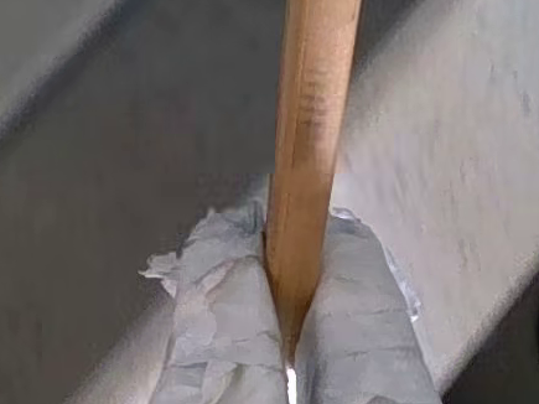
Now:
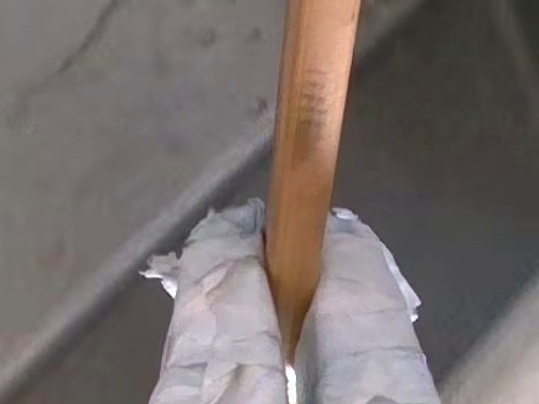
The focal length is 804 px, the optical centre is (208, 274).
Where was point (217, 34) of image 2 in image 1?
out of view
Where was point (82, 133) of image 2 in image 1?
out of view
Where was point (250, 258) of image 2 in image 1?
on the gripper
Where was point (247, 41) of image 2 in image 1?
out of view
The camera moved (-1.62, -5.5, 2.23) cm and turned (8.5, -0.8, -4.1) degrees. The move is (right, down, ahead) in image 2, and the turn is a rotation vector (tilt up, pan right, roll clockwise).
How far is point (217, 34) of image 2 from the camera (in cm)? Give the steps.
Same point in image 1: out of view, so can't triangulate
Depth ≈ 41.3 cm
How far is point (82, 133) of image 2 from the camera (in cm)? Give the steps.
Same point in image 1: out of view, so can't triangulate
Depth ≈ 38.5 cm
